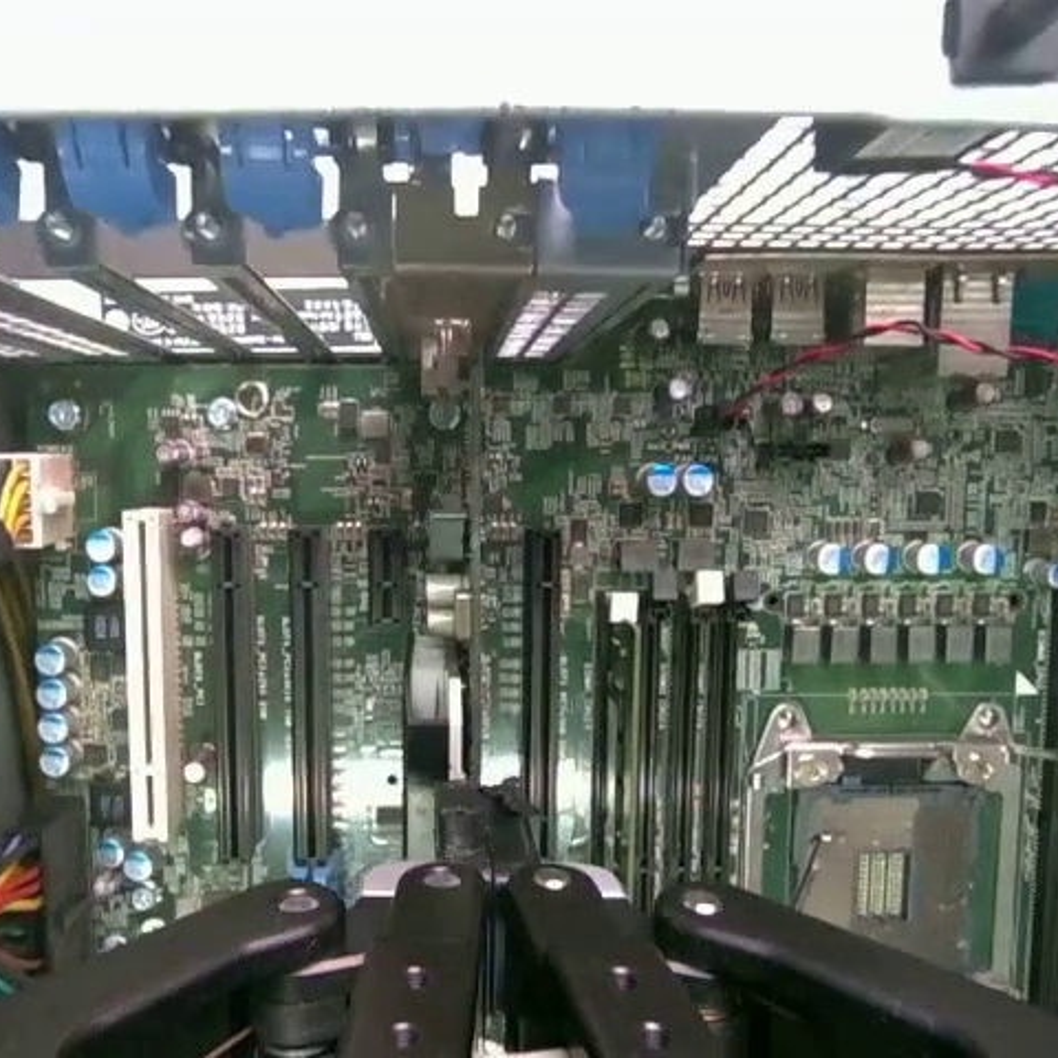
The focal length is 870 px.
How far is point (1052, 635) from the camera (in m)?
0.23
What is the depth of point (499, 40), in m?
0.08
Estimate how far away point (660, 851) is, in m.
0.24
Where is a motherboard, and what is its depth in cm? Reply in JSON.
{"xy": [743, 638], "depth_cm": 23.3}
